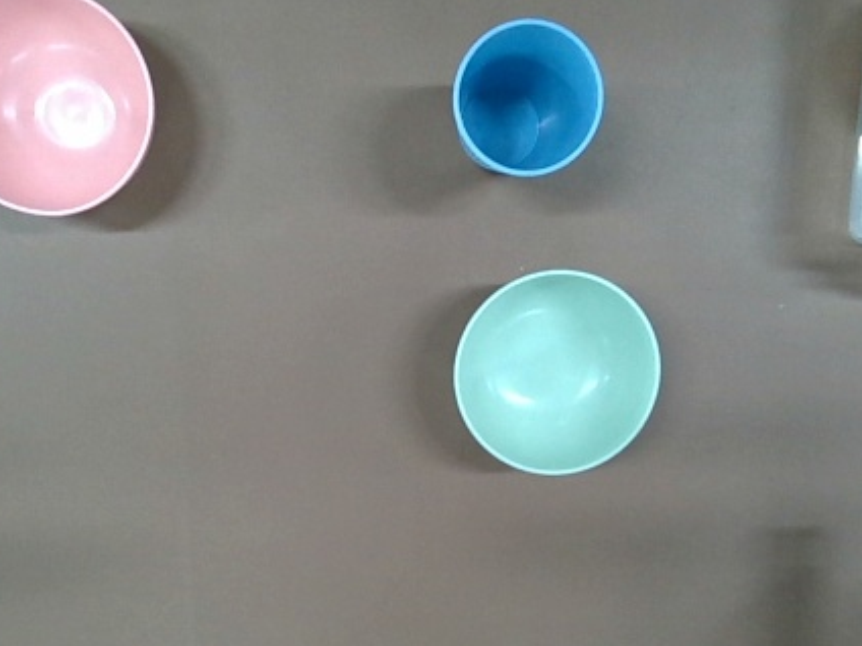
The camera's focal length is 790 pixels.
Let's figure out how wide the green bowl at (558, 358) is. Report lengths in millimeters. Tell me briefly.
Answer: In reality, the green bowl at (558, 358) is 136 mm wide.
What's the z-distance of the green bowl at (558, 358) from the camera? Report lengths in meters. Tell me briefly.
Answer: Seen from the camera, the green bowl at (558, 358) lies at a depth of 0.562 m.
